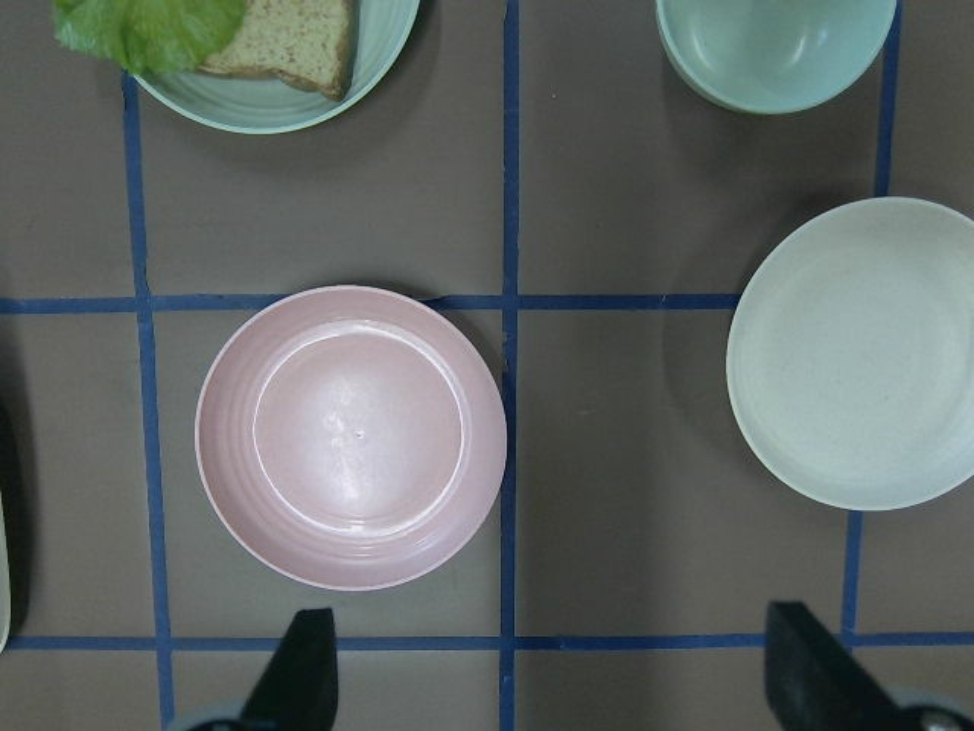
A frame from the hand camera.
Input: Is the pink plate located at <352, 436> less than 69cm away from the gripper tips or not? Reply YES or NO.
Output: YES
